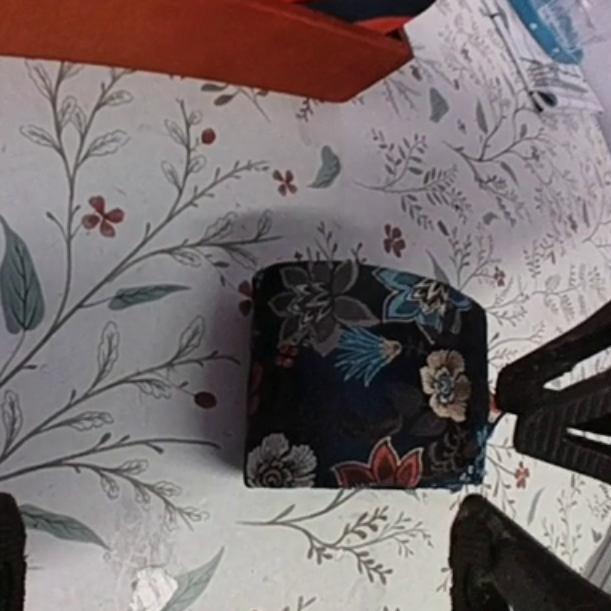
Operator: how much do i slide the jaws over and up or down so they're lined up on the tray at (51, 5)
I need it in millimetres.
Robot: Left 57 millimetres and up 91 millimetres
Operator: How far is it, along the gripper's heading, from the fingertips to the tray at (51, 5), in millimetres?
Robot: 103 millimetres
